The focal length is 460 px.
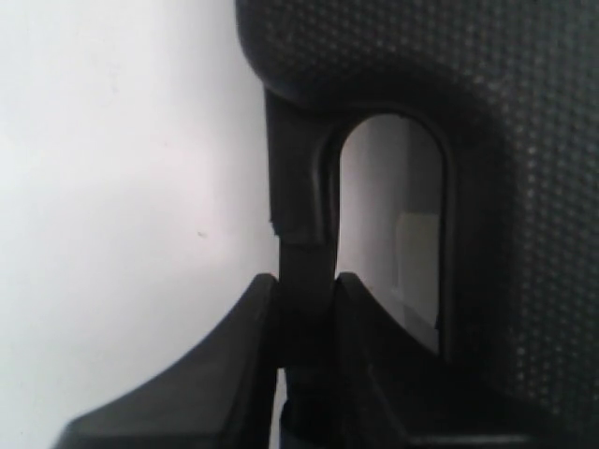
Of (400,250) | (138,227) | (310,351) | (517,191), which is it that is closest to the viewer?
(517,191)

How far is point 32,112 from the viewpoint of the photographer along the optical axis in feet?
0.509

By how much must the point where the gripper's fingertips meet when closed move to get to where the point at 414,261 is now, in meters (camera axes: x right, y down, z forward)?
(0.031, -0.018, 0.012)

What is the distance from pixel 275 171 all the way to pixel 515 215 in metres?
0.046

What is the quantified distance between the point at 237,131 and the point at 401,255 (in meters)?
0.060

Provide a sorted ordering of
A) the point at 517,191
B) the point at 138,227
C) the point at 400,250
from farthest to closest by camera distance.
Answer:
the point at 138,227 → the point at 400,250 → the point at 517,191

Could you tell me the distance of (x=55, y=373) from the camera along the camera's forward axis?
0.177 m

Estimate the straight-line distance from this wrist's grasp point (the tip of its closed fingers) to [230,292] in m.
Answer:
0.038

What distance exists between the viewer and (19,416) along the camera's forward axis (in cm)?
18.7

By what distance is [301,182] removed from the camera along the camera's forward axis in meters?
0.094

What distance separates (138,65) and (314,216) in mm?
82

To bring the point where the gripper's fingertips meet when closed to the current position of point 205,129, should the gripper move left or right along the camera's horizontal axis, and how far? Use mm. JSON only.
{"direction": "left", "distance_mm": 30}

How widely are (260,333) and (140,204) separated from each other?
8.3 cm

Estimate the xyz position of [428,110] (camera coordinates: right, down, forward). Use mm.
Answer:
(20, -15, 73)

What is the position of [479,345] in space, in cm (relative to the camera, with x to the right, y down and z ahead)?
(3.0, 2.3, 7.6)

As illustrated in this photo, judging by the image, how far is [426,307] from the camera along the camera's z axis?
0.437 feet

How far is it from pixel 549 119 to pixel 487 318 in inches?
1.25

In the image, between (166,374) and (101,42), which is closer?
(166,374)

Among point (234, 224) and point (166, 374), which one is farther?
point (234, 224)

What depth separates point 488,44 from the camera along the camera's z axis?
0.065m

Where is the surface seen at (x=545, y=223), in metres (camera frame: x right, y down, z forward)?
(0.036, 0.003, 0.067)

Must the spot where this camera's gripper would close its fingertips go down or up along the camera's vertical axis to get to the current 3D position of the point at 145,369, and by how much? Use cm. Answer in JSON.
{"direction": "down", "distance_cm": 2.5}

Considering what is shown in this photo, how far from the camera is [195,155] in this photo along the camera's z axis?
0.467 ft

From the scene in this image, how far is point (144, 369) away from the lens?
165mm

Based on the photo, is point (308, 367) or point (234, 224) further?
point (234, 224)

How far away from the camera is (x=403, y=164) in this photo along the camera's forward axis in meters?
0.127

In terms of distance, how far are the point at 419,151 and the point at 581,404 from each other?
2.84 inches
